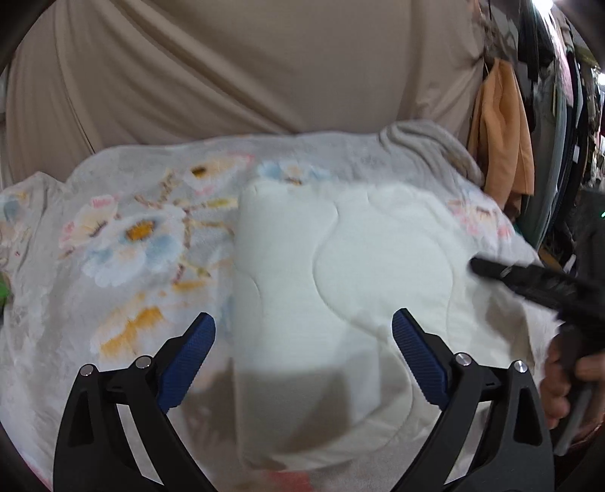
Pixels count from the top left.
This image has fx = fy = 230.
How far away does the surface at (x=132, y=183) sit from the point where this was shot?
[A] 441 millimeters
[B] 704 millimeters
A
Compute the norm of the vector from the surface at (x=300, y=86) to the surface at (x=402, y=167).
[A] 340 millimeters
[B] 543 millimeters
A
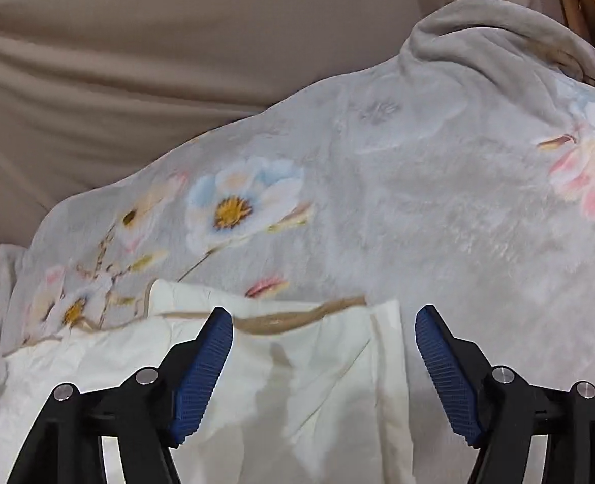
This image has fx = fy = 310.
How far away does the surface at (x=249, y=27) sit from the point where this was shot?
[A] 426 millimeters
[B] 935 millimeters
A
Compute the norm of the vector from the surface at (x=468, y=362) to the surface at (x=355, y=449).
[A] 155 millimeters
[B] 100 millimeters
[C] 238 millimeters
B
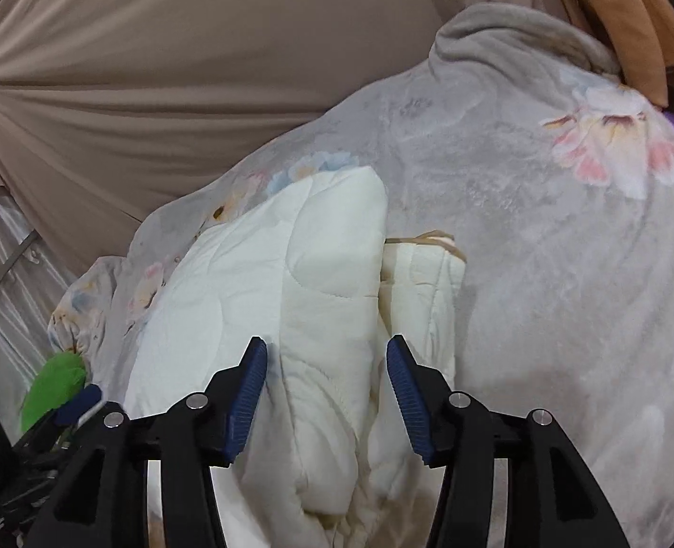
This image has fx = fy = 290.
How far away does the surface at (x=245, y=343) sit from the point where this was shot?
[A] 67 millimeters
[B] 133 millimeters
B
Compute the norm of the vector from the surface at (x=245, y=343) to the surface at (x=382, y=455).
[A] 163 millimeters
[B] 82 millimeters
B
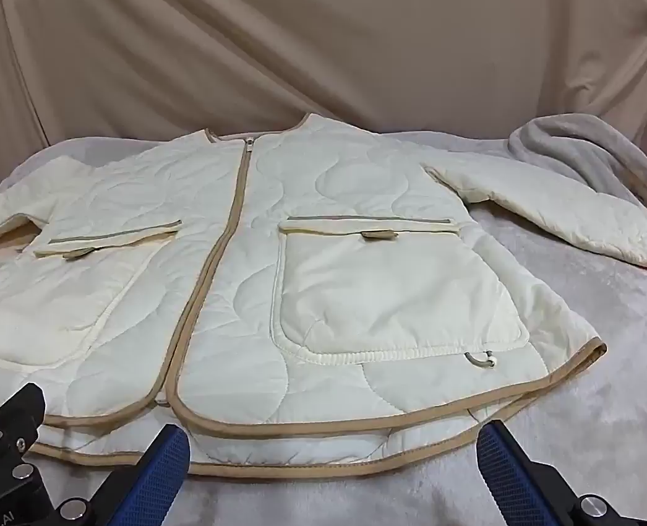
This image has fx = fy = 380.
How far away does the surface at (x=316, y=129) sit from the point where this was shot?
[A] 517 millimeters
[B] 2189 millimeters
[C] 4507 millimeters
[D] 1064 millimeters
A
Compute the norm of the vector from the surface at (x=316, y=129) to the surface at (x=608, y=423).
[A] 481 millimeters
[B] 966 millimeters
A
